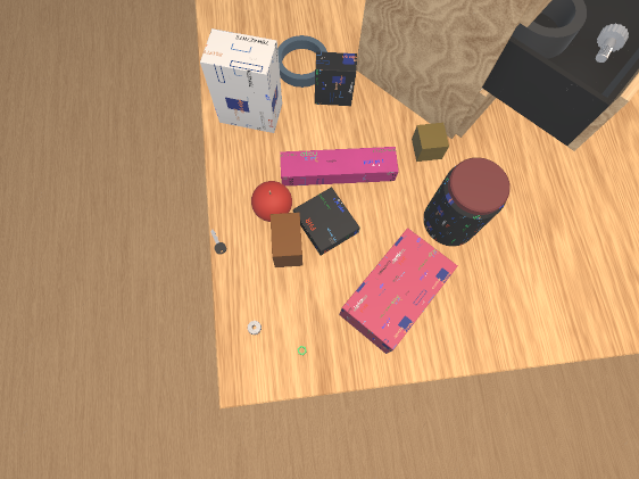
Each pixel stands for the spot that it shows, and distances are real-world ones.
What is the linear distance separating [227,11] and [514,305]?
2.482ft

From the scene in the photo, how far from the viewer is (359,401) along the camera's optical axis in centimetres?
132.4

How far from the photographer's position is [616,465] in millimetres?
1291

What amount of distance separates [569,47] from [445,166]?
258mm

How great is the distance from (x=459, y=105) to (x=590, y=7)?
0.863 feet

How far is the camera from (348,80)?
0.80m

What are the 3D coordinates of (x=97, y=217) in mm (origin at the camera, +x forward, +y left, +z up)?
(1469, 691, 67)

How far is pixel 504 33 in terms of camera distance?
24.00 inches

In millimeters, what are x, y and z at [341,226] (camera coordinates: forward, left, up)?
(768, -36, 20)

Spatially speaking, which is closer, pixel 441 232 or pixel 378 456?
pixel 441 232

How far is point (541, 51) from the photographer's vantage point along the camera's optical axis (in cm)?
72.1

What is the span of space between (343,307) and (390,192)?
0.779 feet

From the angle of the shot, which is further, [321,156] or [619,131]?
[619,131]

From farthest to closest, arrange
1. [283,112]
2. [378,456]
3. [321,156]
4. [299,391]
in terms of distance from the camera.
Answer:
1. [378,456]
2. [283,112]
3. [321,156]
4. [299,391]

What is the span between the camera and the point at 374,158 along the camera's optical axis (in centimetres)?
79.5

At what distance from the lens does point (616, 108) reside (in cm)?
59.2

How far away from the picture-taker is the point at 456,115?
0.80 meters
